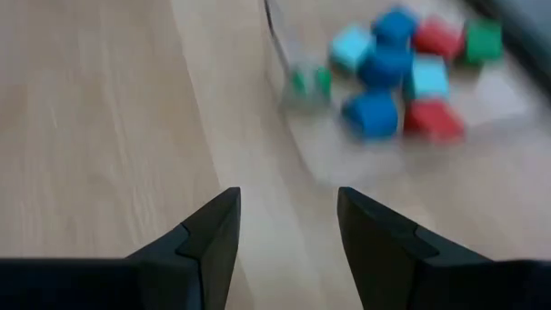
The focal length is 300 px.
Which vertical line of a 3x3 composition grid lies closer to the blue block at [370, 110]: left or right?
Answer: Right.
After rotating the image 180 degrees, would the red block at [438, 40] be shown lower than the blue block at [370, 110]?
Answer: Yes.
